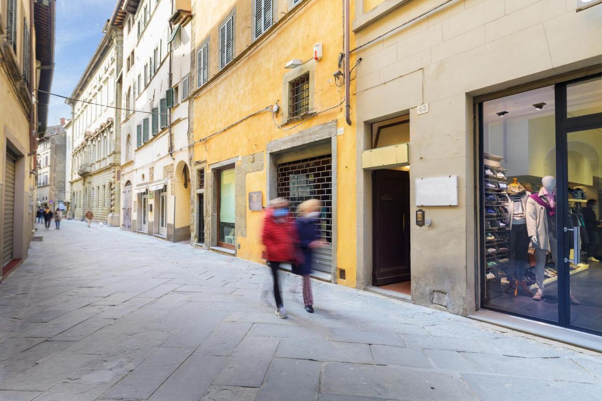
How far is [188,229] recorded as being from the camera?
1573 cm

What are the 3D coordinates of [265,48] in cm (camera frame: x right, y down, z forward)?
(-89, -388, 924)

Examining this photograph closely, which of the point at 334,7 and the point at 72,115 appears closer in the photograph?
the point at 334,7

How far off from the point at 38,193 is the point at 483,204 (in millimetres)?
63257

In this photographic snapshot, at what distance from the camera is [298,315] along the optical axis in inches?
189

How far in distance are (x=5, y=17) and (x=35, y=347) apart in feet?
22.8

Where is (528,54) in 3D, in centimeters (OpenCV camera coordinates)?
(263, -169, 420)

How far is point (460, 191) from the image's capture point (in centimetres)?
480

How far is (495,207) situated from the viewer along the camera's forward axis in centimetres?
493

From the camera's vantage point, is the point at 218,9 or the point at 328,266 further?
the point at 218,9

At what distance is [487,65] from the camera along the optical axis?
4594 millimetres

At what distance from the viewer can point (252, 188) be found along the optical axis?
32.1 ft

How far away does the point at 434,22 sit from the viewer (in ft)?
17.1

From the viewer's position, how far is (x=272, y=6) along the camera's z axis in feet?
29.5

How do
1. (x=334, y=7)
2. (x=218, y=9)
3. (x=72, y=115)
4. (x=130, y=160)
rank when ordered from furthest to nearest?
1. (x=72, y=115)
2. (x=130, y=160)
3. (x=218, y=9)
4. (x=334, y=7)

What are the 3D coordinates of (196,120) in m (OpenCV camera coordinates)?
(-3.85, -2.95, 13.34)

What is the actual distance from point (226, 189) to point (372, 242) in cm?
651

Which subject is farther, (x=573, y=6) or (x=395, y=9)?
(x=395, y=9)

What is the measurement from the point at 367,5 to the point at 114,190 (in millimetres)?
26591

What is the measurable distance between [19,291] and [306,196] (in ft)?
18.4

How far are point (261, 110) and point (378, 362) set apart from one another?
24.0 feet

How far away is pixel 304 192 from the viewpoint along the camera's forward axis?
8.30 m

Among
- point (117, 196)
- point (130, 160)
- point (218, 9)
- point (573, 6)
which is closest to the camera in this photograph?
point (573, 6)
